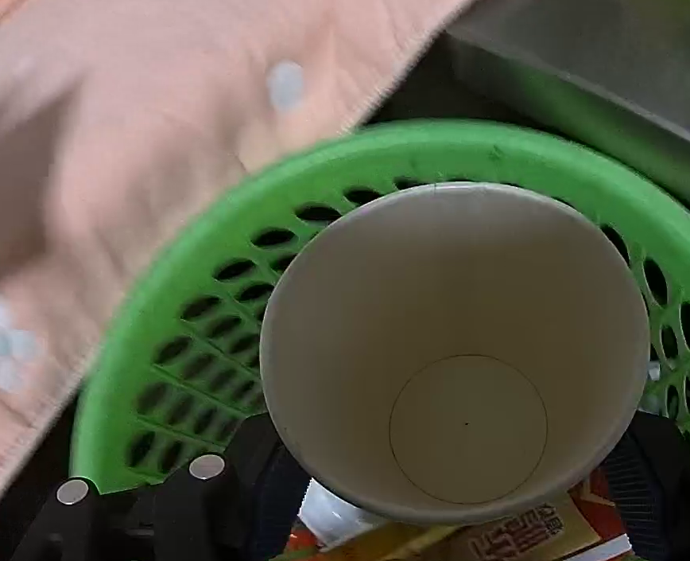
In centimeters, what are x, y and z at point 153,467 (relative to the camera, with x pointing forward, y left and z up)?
(19.1, 8.7, -8.0)

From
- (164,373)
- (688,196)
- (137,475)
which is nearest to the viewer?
(688,196)

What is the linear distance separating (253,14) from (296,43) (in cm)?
3.0

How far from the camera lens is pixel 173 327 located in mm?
203

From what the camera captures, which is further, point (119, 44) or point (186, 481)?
point (119, 44)

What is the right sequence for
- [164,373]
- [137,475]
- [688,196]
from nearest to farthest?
[688,196] < [137,475] < [164,373]

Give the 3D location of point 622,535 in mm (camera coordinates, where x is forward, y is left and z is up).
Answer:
(153, -103, -105)

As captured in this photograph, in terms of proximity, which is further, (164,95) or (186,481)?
(164,95)

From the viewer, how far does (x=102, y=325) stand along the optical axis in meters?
0.203

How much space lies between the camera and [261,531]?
0.076m

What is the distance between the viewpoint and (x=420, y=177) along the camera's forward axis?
0.675 feet

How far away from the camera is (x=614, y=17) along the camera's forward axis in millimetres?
169

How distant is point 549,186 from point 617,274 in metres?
0.106

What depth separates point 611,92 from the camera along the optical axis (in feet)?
0.494

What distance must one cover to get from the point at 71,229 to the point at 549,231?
0.184 metres

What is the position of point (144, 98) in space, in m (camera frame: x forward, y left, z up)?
(0.201, 0.096, 0.080)

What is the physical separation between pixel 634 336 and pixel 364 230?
0.058 m

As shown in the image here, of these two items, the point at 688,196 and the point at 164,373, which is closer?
the point at 688,196

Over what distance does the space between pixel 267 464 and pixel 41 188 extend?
18.3 cm

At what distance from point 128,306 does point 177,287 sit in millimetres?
24

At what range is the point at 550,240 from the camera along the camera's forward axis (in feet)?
0.313

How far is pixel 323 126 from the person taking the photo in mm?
220

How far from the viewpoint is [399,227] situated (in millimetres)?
100
